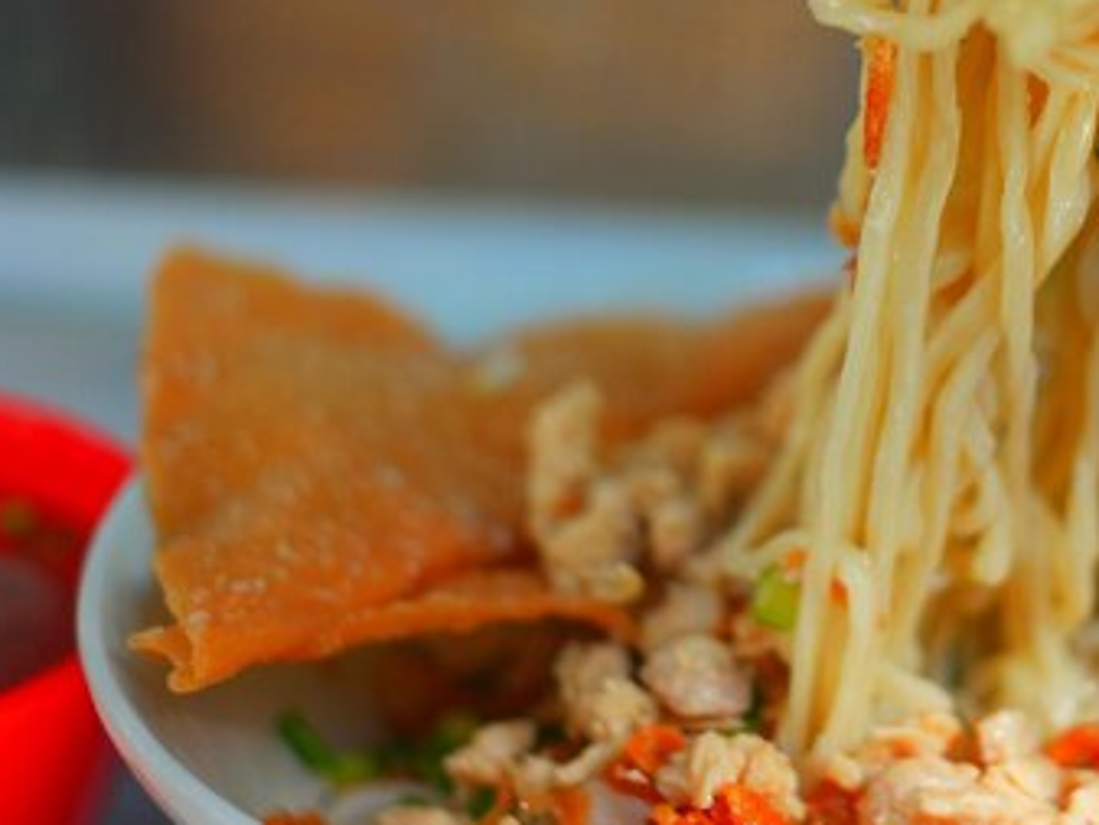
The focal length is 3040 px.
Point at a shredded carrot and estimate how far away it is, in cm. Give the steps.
Pixel: (875, 96)
Endpoints: (872, 167), (878, 37)
Apparent size = sqrt((878 - 872)^2 + (167 - 37)^2) = 130 px
Real size ≈ 1.3 cm
Depth = focal length * real size / apparent size = 3040 * 1.3 / 130 = 30.4 cm
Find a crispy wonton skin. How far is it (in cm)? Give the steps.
Pixel: (379, 461)
Endpoints: (151, 513), (823, 311)
Apparent size = sqrt((823 - 151)^2 + (513 - 311)^2) = 702 px
Real size ≈ 7.9 cm
Depth = focal length * real size / apparent size = 3040 * 7.9 / 702 = 34.2 cm
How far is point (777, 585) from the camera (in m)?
0.326
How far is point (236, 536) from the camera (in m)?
0.322
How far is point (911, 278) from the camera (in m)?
0.315
